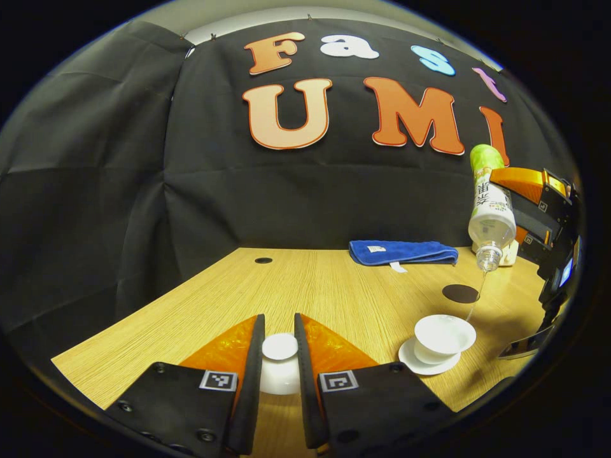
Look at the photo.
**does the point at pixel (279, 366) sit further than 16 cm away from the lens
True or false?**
false

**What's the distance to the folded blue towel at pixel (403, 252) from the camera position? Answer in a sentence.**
The folded blue towel at pixel (403, 252) sits 59.2 cm from the camera.

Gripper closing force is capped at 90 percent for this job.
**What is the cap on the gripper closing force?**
90 percent

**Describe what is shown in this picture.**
A gripper holds a small white object over a wooden table while another gripper on the right tips a bottle over a white cup, with a blue cloth and a black backdrop with large letters behind.

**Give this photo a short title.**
Robot pouring a drink

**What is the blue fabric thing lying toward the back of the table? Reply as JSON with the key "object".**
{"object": "towel"}

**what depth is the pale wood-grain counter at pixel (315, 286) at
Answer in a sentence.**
The estimated depth of the pale wood-grain counter at pixel (315, 286) from the camera is 44.0 cm.

